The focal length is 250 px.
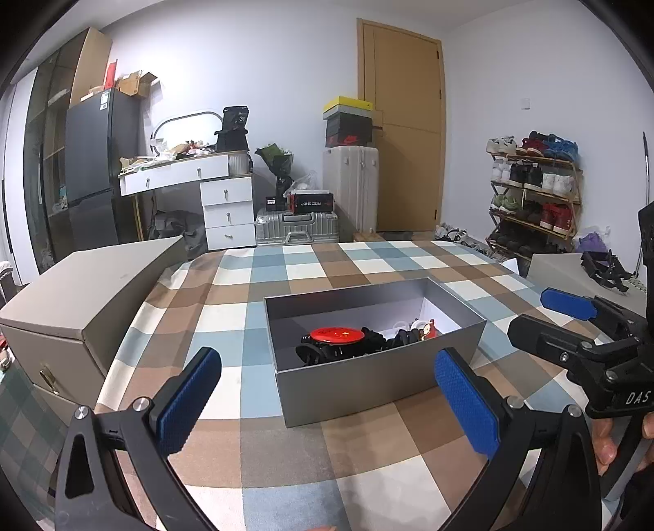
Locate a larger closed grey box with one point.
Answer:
[88,294]

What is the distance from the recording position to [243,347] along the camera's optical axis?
9.96 inches

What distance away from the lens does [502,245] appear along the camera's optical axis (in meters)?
1.39

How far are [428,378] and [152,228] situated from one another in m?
1.98

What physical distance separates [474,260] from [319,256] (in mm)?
356

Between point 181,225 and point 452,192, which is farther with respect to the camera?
point 452,192

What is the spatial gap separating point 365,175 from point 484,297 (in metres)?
1.36

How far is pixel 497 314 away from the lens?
0.31 m

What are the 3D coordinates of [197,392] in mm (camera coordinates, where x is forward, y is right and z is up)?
(79, -49, -43)

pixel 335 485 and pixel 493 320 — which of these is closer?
pixel 335 485

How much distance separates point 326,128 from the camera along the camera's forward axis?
1.70 meters

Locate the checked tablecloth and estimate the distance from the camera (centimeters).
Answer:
[294,449], 15.1 centimeters

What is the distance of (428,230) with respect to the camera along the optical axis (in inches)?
92.60

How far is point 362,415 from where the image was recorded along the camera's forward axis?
0.18m

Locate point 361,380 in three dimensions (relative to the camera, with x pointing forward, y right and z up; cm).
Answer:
(16.5, 2.3, -7.0)

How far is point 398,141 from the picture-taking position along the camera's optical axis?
193.3 cm

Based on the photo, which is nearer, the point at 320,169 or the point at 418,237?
the point at 320,169

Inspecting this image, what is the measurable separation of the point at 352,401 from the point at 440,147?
8.332 ft

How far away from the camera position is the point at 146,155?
4.874ft

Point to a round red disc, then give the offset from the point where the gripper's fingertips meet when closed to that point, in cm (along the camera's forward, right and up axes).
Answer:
[336, 334], offset (6.2, 0.7, -0.8)
